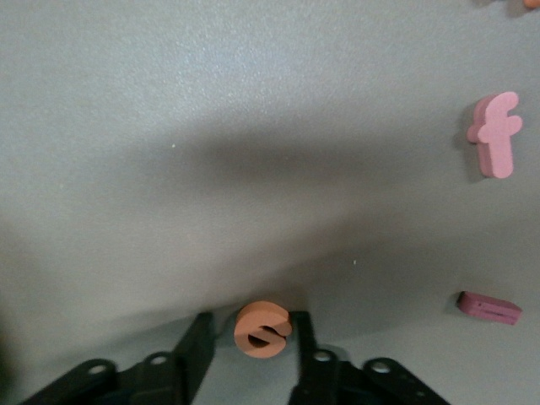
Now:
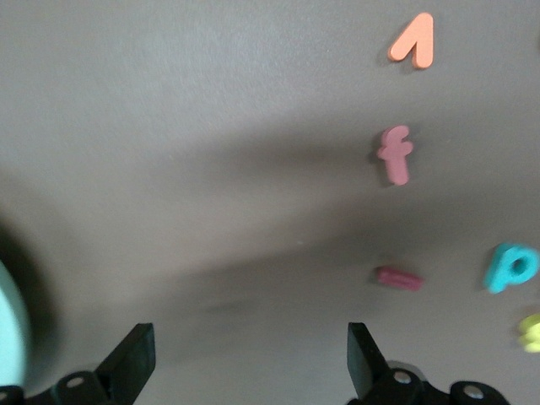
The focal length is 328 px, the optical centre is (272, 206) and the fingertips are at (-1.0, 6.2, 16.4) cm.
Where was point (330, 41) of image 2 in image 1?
out of view
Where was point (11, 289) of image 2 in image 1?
out of view
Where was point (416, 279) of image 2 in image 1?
[514, 309]
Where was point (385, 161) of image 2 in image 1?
[479, 145]
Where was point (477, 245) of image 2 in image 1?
out of view
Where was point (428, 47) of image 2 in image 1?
out of view
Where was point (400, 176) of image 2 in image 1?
[501, 166]
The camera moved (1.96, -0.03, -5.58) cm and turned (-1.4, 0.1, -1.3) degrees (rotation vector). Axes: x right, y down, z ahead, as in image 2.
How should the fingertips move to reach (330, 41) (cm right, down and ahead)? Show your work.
In image 1: out of view, so can't triangulate
Depth ≈ 17.2 cm
Right of the camera = (x − centre x) × depth ÷ focal length = (330 − 272) × 17.2 ÷ 328 = 3.0 cm
Down from the camera = (y − centre y) × depth ÷ focal length = (41 − 206) × 17.2 ÷ 328 = -8.7 cm
Offset = (right, down, depth) − fingertips = (3.0, -8.7, 17.2) − (-1.0, 6.2, 16.4) = (4.0, -14.9, 0.8) cm
Would the fingertips close on that exact spot? no
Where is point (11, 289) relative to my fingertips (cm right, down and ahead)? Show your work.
In image 1: out of view, so can't triangulate
Depth ≈ 18.7 cm
Right of the camera ≈ -15.1 cm
Down from the camera ≈ 4.8 cm
Offset = (right, down, depth) − fingertips = (-15.1, 4.8, 18.7) − (-1.0, 6.2, 16.4) = (-14.1, -1.4, 2.3) cm
Would the fingertips close on that exact spot? no
